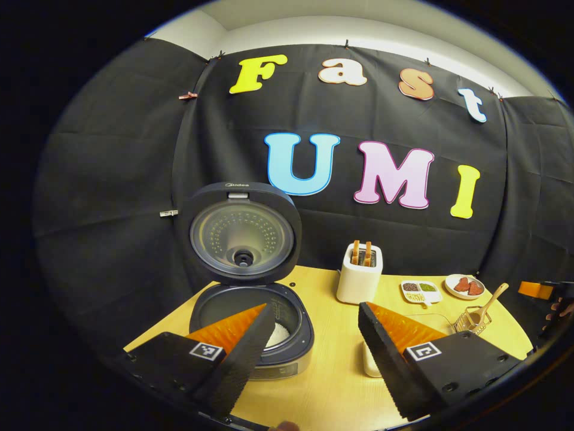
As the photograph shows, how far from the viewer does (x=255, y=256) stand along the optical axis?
1.315ft

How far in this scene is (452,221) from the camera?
639 mm

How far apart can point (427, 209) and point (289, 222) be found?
0.693 m

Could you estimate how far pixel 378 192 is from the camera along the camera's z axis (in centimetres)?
73.9

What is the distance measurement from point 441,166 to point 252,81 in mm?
1050

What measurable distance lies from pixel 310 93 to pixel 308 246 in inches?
32.35

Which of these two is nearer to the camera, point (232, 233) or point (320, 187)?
point (232, 233)

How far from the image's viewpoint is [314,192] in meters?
0.813

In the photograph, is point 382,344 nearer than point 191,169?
Yes

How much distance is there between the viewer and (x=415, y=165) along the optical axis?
0.661 m

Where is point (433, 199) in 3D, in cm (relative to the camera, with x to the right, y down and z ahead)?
(63.9, -8.6, 65.8)

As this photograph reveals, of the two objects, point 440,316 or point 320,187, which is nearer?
point 440,316

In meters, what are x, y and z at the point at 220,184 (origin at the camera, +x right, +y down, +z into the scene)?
(-0.114, -0.058, 0.306)

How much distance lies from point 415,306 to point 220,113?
4.228ft

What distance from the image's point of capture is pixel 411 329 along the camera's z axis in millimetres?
78

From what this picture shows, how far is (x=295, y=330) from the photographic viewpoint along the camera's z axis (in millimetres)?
269

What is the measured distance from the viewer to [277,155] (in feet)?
2.703
